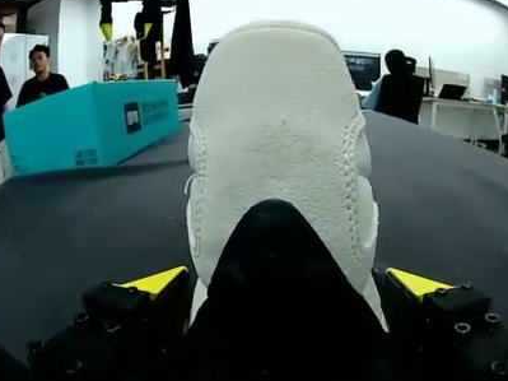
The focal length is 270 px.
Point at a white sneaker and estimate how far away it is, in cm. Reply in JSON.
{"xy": [278, 120], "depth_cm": 7.1}
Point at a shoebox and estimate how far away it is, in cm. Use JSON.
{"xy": [96, 124], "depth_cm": 32.5}
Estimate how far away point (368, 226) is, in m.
0.078
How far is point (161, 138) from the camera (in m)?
0.559
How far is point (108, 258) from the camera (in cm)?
15.3
